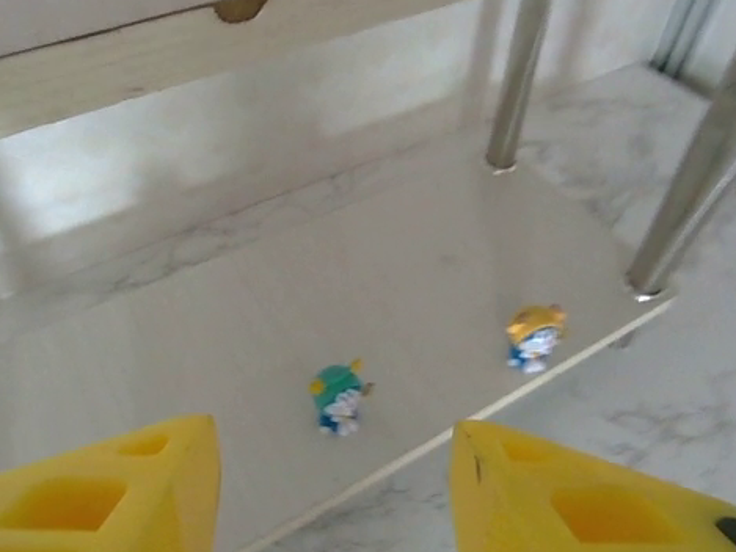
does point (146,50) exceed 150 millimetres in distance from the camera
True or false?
false
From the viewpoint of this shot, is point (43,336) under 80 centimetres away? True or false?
true
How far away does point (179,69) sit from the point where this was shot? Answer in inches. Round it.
5 inches, roughly.
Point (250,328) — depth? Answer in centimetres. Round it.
Approximately 41 centimetres.
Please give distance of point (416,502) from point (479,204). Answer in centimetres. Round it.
It's about 23 centimetres.
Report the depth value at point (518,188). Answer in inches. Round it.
Maybe 20 inches.
